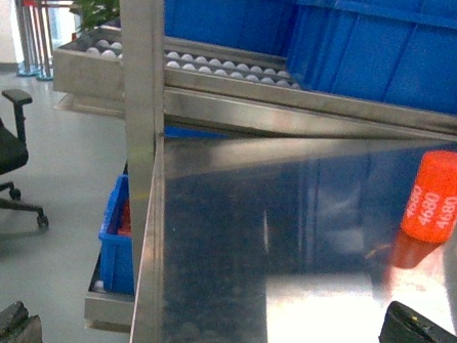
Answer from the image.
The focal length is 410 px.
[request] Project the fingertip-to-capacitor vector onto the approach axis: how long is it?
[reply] Approx. 28.6 cm
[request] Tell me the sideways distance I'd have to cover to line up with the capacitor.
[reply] Right: 25.5 cm
